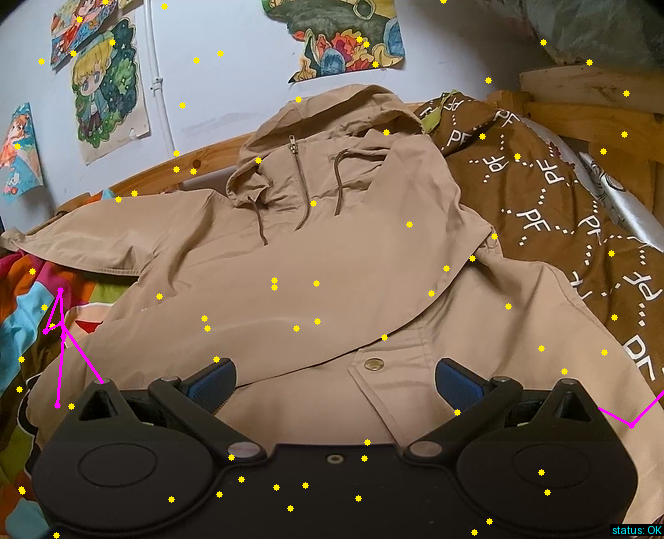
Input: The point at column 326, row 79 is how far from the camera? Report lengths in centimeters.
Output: Roughly 52.4 cm.
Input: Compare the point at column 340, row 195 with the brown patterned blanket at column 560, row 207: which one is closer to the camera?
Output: The closer one is the brown patterned blanket at column 560, row 207.
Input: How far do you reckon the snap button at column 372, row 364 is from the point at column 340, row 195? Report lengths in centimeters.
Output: approx 28.1 cm
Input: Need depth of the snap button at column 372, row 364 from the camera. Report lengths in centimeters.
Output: The depth is 23.6 cm.
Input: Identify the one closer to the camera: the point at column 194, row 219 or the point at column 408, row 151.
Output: The nearer one is the point at column 408, row 151.
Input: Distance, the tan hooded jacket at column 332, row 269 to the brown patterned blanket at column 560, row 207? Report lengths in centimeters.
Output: Around 26.5 cm, point to point.
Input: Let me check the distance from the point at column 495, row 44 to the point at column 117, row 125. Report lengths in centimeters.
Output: I get 90.1 cm.
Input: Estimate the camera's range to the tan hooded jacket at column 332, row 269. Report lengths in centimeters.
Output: I'd estimate 34.9 cm.
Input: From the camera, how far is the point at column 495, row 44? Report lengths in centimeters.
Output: Its depth is about 44.2 cm.
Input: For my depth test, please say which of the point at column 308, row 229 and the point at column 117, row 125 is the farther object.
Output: The point at column 117, row 125 is more distant.
